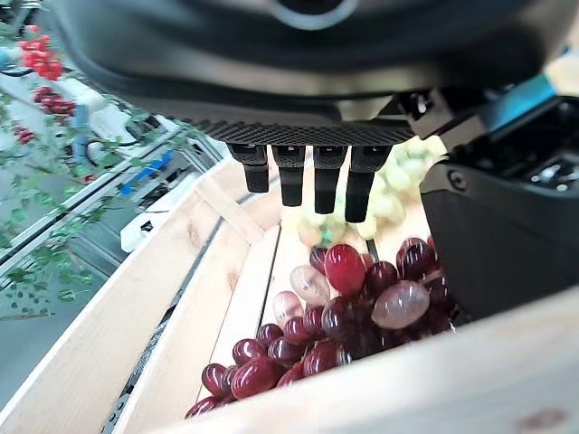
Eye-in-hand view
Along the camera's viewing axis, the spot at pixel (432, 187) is seven centimetres out.
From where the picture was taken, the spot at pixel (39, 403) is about fourteen centimetres away.
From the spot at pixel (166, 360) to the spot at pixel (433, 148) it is thirty centimetres.
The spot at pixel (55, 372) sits sixteen centimetres from the camera.
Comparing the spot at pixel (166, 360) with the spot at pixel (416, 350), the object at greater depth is the spot at pixel (166, 360).
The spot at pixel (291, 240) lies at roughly thirty-four centimetres from the camera.
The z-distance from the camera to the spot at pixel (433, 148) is twenty-five centimetres.
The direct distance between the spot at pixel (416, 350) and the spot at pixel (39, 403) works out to twenty centimetres.
